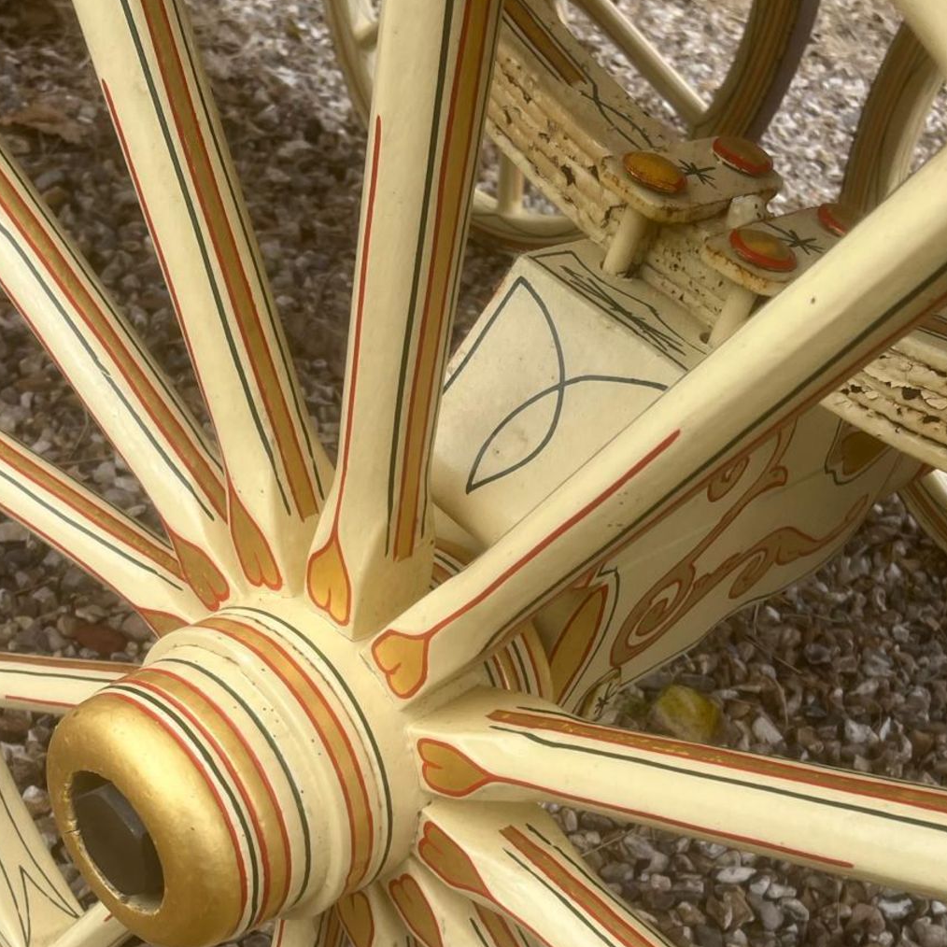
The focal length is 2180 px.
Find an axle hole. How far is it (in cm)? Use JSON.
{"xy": [118, 841], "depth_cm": 117.7}
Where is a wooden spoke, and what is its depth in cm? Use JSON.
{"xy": [718, 411], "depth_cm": 97.8}
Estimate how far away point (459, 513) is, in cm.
133.4
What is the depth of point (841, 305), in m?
0.915
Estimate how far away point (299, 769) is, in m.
1.161
